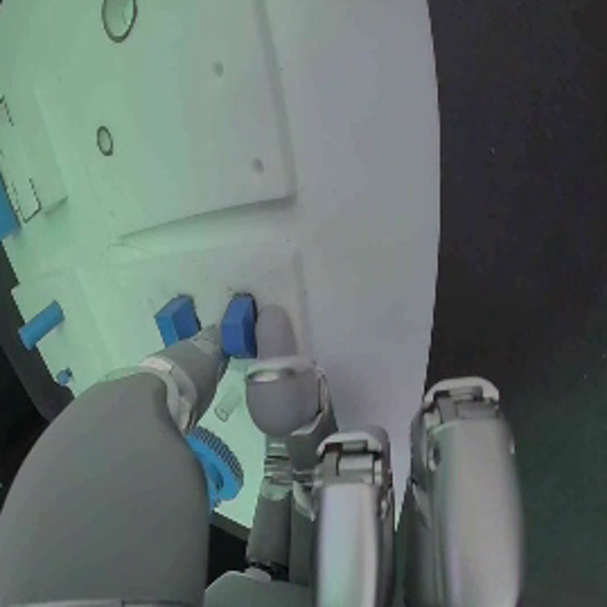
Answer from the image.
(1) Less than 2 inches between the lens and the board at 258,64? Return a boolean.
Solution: False
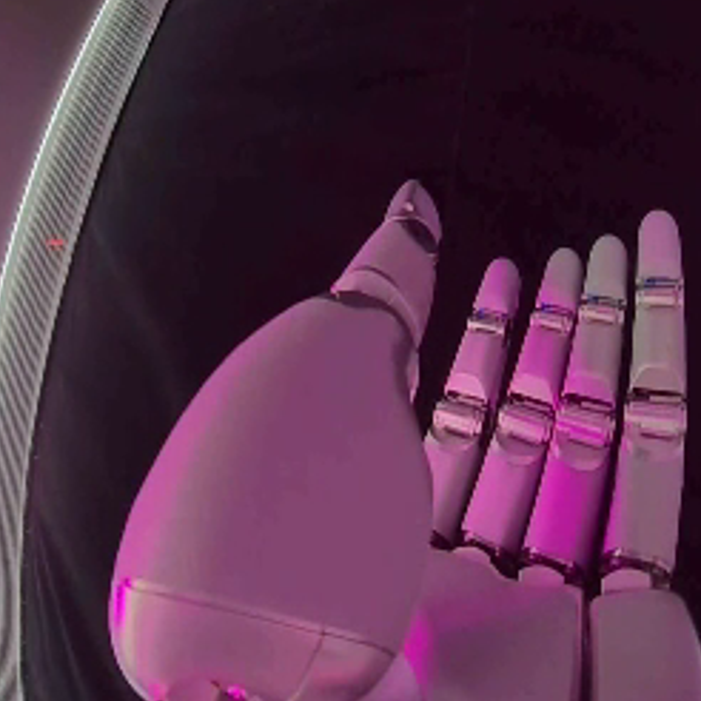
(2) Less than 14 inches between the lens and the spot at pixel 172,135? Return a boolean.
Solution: False
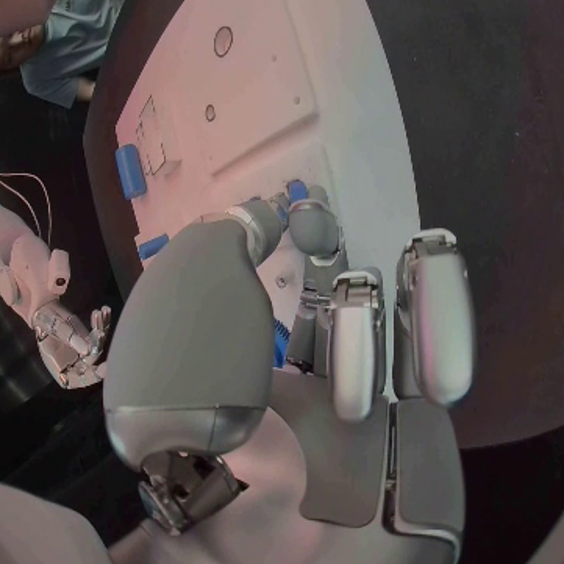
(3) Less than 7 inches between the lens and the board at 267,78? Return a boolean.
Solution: True
